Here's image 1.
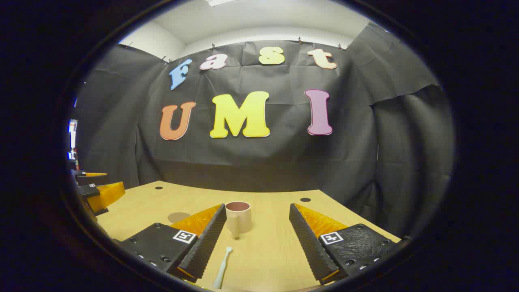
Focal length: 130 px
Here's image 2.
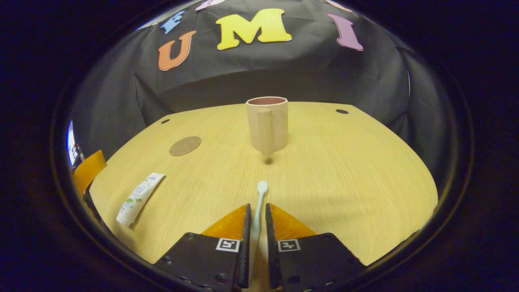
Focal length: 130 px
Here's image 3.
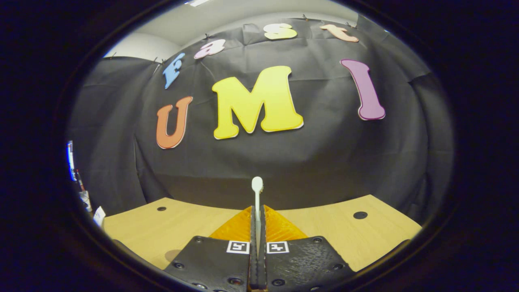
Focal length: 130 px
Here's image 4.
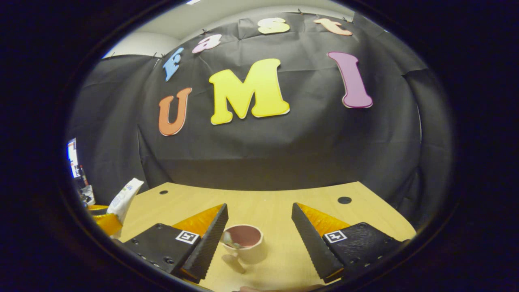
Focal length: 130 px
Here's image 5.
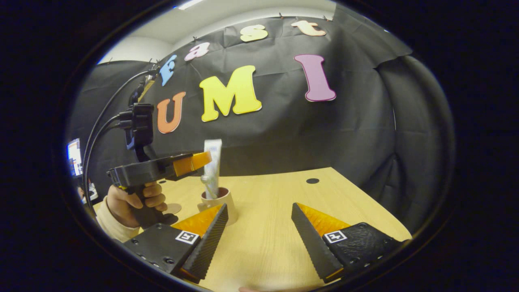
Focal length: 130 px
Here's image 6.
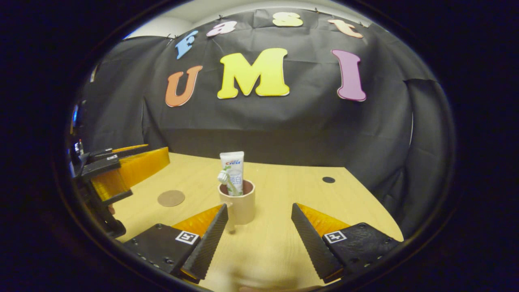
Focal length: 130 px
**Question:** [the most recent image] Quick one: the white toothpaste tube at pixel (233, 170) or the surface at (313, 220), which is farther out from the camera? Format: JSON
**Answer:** {"value": "white toothpaste tube at pixel (233, 170)"}

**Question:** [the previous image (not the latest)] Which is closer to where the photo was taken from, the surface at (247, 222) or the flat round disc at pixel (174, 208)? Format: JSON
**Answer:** {"value": "surface at (247, 222)"}

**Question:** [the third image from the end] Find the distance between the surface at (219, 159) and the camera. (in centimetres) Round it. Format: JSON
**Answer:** {"value_cm": 56}

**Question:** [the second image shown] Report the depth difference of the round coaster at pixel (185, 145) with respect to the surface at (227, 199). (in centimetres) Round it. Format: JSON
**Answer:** {"value_cm": 14}

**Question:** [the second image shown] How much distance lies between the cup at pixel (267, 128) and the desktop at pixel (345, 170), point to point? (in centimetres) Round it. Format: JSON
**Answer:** {"value_cm": 16}

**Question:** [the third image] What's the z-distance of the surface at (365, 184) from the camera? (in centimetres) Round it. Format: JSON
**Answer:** {"value_cm": 39}

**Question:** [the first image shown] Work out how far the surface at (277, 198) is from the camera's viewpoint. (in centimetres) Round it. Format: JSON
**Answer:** {"value_cm": 62}

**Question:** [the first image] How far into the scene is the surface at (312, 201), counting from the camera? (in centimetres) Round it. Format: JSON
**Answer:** {"value_cm": 54}

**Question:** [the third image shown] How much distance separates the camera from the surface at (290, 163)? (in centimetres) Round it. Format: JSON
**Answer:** {"value_cm": 44}

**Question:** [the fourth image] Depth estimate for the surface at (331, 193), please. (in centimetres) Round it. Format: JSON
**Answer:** {"value_cm": 43}

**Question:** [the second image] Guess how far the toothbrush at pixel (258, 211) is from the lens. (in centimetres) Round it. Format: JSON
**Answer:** {"value_cm": 15}

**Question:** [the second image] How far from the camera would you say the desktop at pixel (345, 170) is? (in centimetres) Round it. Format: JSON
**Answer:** {"value_cm": 19}

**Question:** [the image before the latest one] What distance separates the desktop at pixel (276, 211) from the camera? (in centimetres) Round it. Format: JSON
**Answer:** {"value_cm": 33}

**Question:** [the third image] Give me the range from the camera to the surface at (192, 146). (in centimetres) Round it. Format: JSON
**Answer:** {"value_cm": 52}

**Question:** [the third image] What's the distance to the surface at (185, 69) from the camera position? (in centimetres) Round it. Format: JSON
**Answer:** {"value_cm": 57}

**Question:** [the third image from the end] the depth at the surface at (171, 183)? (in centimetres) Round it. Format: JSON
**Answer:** {"value_cm": 67}

